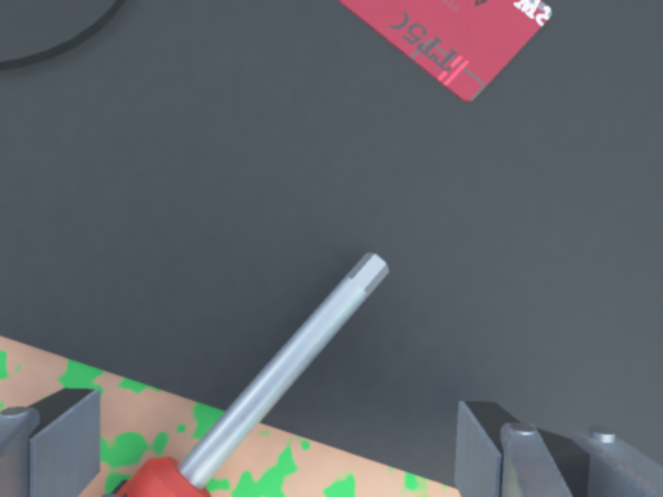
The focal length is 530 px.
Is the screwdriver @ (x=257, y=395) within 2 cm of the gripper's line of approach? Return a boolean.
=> true
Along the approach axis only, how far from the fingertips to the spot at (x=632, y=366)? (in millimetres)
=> 33 mm ahead.
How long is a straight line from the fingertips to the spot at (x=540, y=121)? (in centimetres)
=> About 13.1 cm straight-line.
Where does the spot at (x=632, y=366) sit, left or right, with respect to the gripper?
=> My answer: right.
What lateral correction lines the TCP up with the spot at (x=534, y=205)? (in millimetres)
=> 77 mm right, roughly.
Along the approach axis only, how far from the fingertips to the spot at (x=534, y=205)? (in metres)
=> Around 0.049 m forward.
